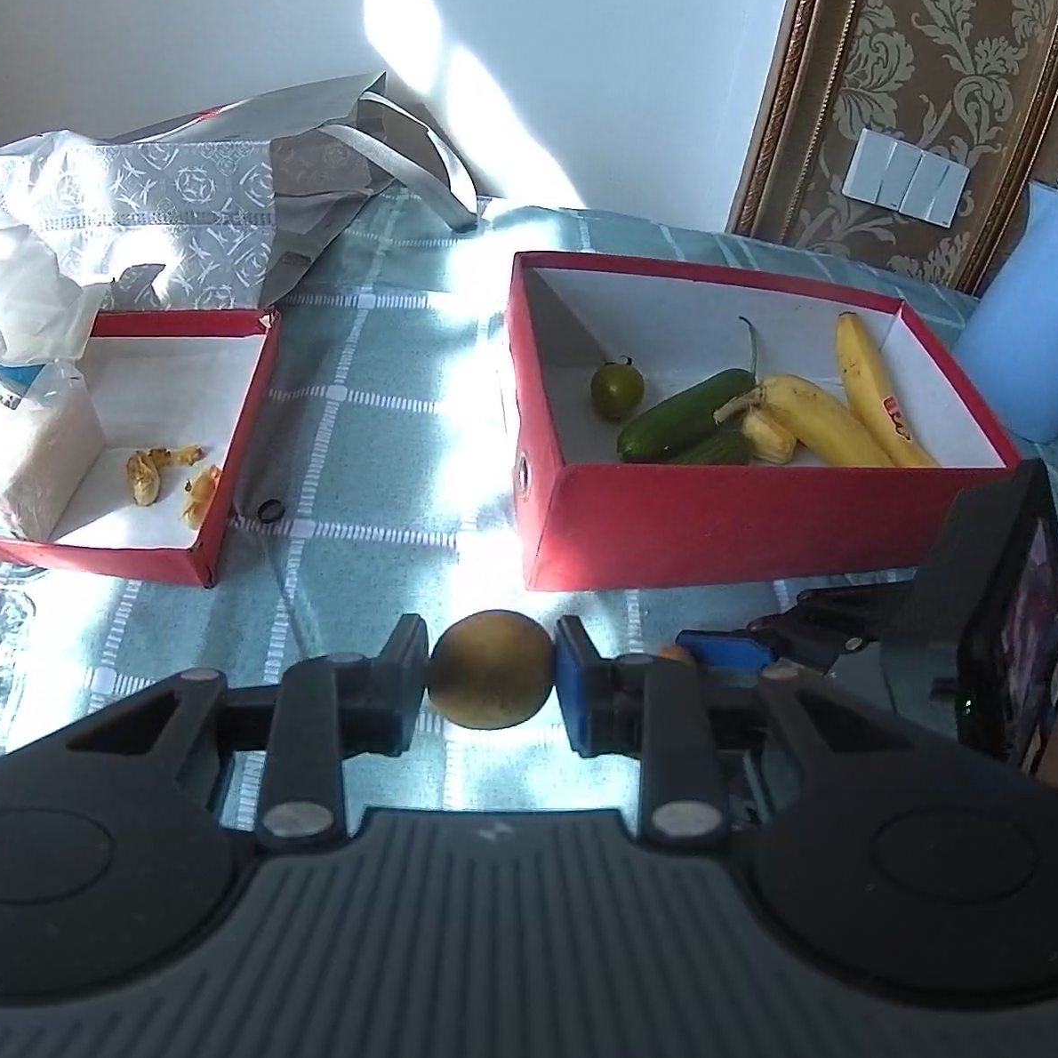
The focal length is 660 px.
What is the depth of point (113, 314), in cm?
41.3
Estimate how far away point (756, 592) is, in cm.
34.8
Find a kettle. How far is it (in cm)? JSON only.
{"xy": [1040, 339], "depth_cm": 43.3}
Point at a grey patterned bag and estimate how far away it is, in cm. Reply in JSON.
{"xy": [211, 211], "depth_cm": 41.6}
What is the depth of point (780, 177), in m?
0.646
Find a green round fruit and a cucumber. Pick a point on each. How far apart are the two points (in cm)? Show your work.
Green round fruit: pixel (615, 387), depth ~ 41.1 cm
Cucumber: pixel (680, 420), depth ~ 38.7 cm
Offset in the image plane ~ 4.2 cm
Depth offset = 41.1 - 38.7 = 2.4 cm
Total distance = sqrt(offset in the image plane**2 + depth offset**2) = sqrt(4.2**2 + 2.4**2) = 4.8 cm
